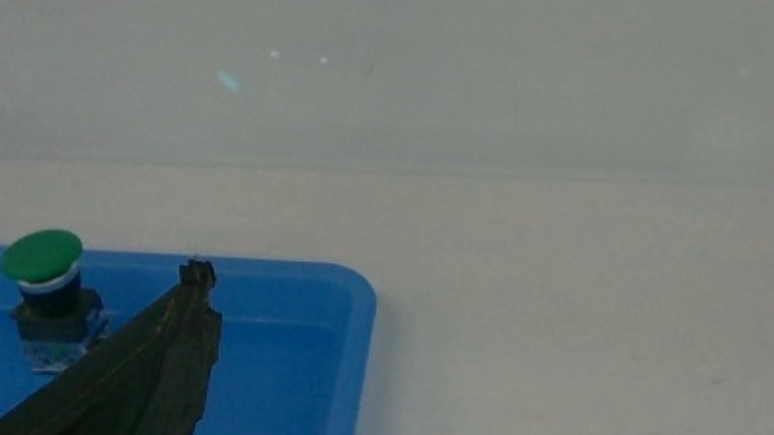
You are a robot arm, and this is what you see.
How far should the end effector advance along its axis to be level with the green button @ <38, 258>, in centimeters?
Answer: Approx. 22.9 centimeters.
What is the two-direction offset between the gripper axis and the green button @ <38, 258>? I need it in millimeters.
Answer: 230 millimeters to the left, then 185 millimeters down.
